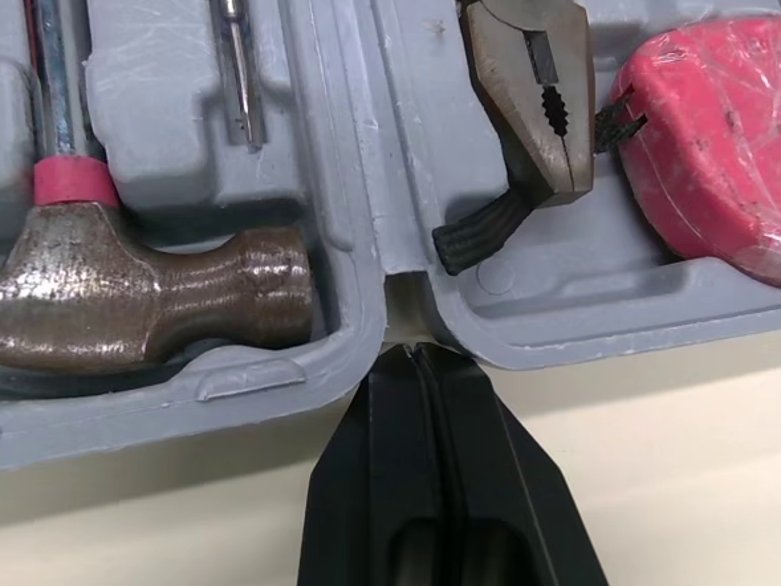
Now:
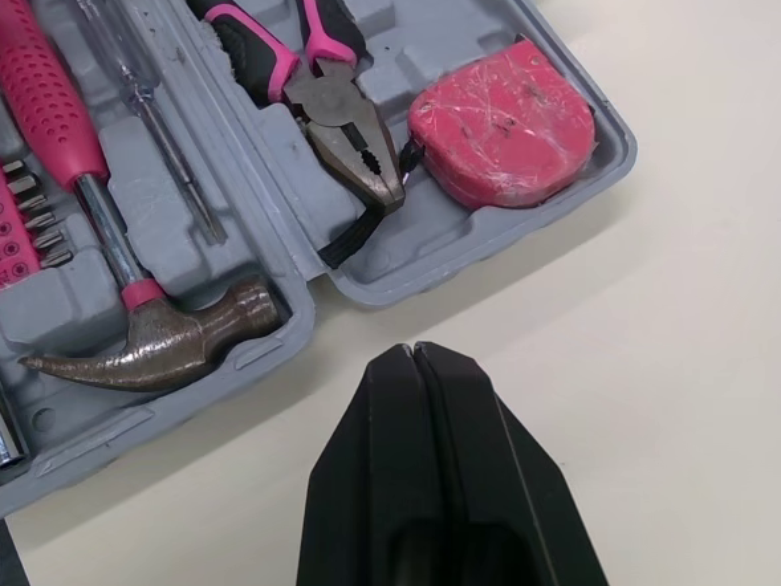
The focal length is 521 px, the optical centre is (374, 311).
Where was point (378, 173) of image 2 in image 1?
[561, 133]
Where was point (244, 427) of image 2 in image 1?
[177, 483]
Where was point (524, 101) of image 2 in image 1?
out of view
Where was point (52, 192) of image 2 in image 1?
out of view
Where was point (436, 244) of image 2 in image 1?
[600, 287]
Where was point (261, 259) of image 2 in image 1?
[318, 203]
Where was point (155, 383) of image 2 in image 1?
[32, 365]
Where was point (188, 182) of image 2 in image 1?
[234, 19]
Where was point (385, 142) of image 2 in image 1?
[586, 87]
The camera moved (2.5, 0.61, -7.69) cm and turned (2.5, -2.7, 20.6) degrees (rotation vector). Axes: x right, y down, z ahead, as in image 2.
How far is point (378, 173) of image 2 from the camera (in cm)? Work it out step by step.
In image 1: (561, 133)
Lens distortion: small
Corrected for the turn = (561, 133) rotated by (-2.5, 2.7, -20.6) degrees = (514, 97)
Parallax in x = 514 - 378 = 136 px
Pixels from centre = 514 - 374 = 140 px
Depth = (focal length · move right - pixels from centre · move ahead) / parallax = (521 · 2.5 - 140 · (-7.69)) / 136 = (1302.5 - (-1076.6)) / 136 = 2379.1 / 136 = 17.5 cm
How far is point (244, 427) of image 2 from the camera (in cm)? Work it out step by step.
In image 1: (177, 483)
Lens distortion: small
Corrected for the turn = (177, 483) rotated by (-2.5, 2.7, -20.6) degrees = (278, 560)
Parallax in y = 560 - 427 = 133 px
Pixels from centre = 560 - 311 = 249 px
Depth = (focal length · move down - pixels from centre · move ahead) / parallax = (521 · 0.61 - 249 · (-7.69)) / 133 = (317.81 - (-1914.81)) / 133 = 2232.62 / 133 = 16.8 cm
